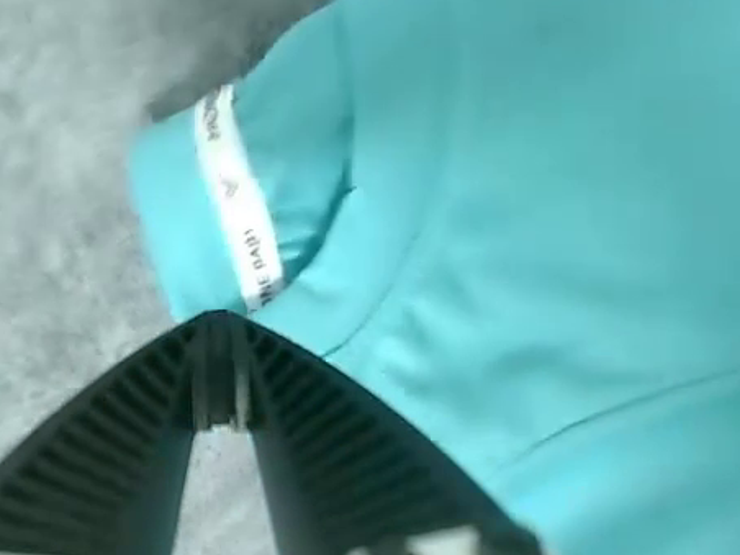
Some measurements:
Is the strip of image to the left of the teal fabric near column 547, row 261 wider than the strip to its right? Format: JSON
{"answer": "yes"}
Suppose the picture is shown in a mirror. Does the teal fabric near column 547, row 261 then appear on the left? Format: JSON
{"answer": "yes"}
